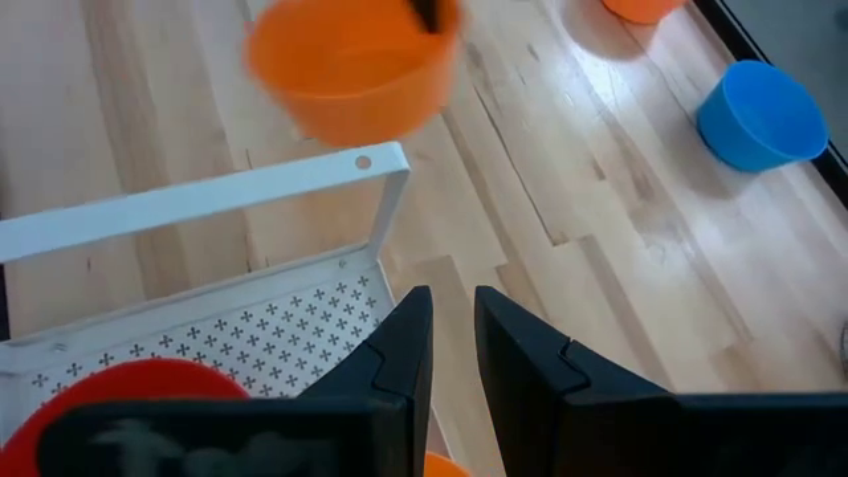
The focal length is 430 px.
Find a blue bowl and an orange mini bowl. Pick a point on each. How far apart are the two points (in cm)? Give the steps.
Blue bowl: pixel (761, 119), depth: about 46.2 cm
Orange mini bowl: pixel (349, 61), depth: about 27.5 cm
Gap in the image plane: about 41.4 cm
Depth gap = 46.2 - 27.5 = 18.7 cm
Distance = sqrt(gap in the image plane^2 + depth gap^2) = sqrt(41.4^2 + 18.7^2) = 45.4 cm
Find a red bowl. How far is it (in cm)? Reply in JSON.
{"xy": [157, 378], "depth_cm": 21.5}
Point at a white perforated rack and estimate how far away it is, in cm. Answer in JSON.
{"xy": [269, 325], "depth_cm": 27.8}
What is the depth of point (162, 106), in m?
0.323
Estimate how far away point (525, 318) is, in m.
0.086
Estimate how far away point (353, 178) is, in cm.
18.1
